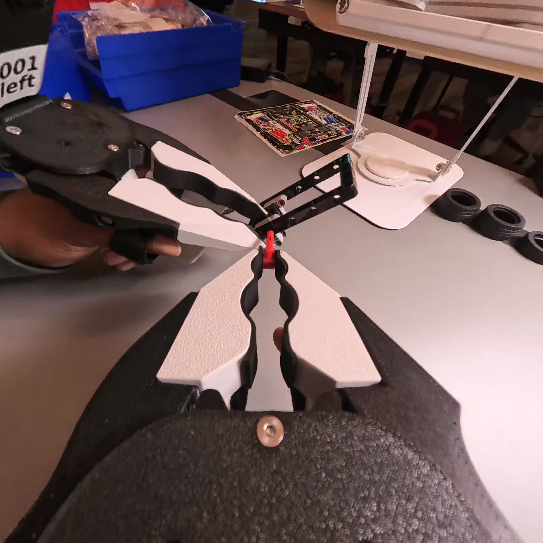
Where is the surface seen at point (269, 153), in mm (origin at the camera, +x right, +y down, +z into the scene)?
(-4, -193, 371)

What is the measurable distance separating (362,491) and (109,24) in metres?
0.657

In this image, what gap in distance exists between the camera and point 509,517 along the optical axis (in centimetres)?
13.9

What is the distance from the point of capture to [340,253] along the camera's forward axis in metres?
0.254

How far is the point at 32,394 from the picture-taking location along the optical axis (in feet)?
0.539

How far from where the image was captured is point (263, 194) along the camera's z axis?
1.012 ft

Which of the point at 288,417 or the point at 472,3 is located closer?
the point at 288,417

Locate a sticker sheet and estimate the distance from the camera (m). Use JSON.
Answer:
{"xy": [296, 126], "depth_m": 0.429}

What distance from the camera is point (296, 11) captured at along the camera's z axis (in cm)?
141.8

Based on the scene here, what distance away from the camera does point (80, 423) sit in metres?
0.055

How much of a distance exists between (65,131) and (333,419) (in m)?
0.193

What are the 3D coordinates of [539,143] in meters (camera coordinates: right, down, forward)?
(2.181, -1.041, 1.854)

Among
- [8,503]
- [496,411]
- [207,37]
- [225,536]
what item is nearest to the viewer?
[225,536]

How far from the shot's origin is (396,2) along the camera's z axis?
0.203 m

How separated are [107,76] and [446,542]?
1.908 ft

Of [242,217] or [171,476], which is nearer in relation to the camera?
[171,476]

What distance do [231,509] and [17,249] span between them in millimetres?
215

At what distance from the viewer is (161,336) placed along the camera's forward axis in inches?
3.00

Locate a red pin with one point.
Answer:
(268,258)
